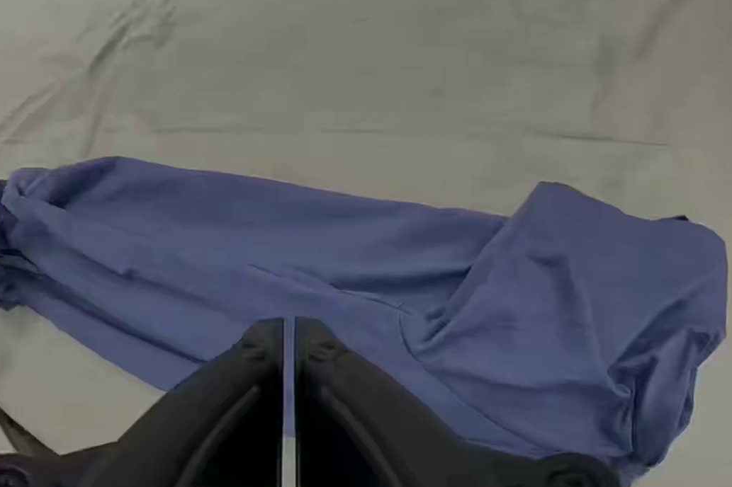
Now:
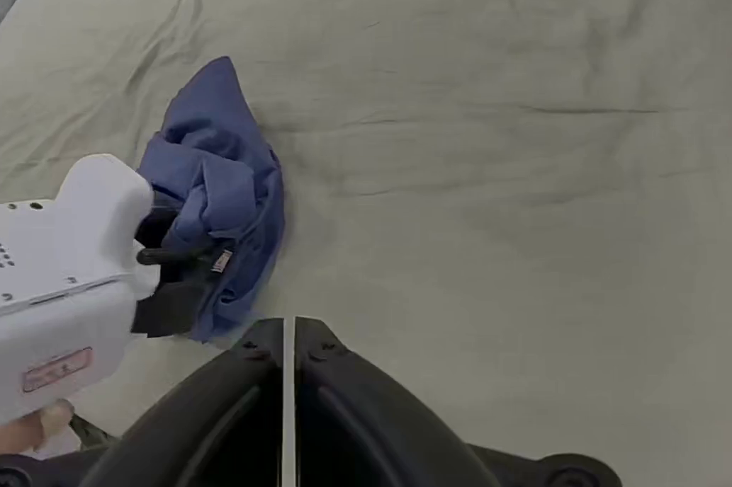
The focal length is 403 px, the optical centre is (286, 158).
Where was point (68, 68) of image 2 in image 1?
[32, 43]
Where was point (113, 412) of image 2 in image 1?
[54, 427]
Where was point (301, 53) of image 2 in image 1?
[280, 45]
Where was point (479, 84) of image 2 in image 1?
[477, 96]
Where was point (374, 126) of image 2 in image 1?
[356, 134]
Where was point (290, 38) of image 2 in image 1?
[269, 27]
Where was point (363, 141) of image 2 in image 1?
[342, 151]
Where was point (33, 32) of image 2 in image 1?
[4, 4]
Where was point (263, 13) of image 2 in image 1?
out of view
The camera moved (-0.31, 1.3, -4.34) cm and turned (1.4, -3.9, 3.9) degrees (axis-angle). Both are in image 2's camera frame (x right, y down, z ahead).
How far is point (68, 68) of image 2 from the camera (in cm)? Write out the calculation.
Same point in image 1: (32, 43)
Lens distortion: too large to triangulate
Depth ≈ 66.0 cm
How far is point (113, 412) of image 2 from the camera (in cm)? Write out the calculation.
Same point in image 1: (54, 427)
Lens distortion: too large to triangulate
Depth ≈ 31.5 cm
